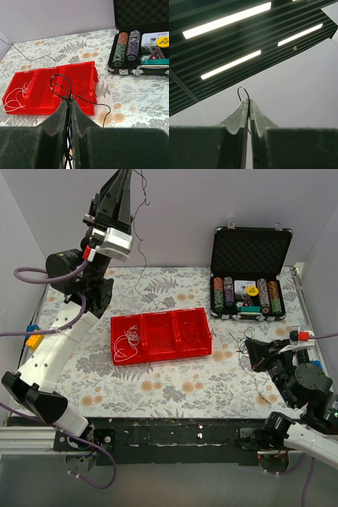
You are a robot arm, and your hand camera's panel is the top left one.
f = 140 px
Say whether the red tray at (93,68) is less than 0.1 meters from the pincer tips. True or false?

False.

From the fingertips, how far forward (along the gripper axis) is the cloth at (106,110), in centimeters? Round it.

Estimated 14 centimeters.

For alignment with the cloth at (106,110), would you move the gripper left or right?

Right, as far as I can tell.

